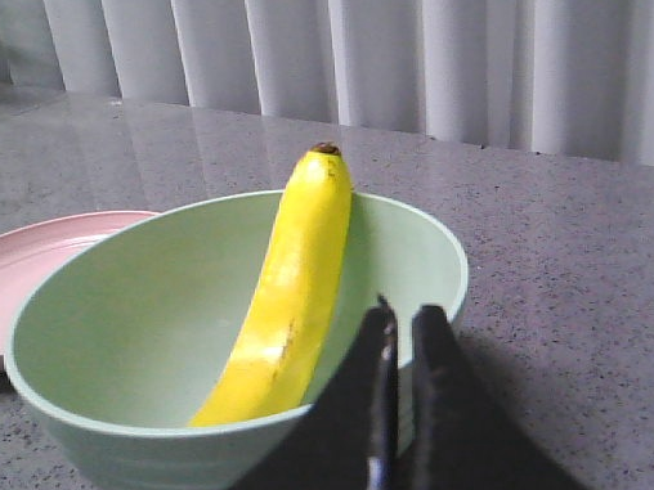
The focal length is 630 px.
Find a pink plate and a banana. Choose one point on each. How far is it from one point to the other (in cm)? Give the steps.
Pink plate: pixel (18, 260), depth ≈ 50.2 cm
Banana: pixel (264, 380), depth ≈ 28.6 cm
Gap across the image ≈ 24.0 cm
Depth gap = 50.2 - 28.6 = 21.6 cm
Straight-line distance = √(gap across the image² + depth gap²) = √(24.0² + 21.6²) = 32.3 cm
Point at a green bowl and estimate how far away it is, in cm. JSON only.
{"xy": [117, 347], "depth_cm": 31.3}
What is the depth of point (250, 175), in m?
0.683
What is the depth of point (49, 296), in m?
0.284
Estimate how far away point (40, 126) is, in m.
0.924
